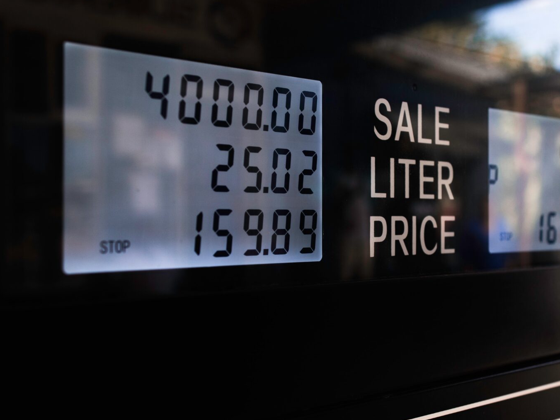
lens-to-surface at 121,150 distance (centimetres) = 40
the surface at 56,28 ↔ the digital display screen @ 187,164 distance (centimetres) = 9
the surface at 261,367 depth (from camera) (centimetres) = 43
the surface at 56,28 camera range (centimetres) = 38
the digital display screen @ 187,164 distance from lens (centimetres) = 42
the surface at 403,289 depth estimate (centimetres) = 49
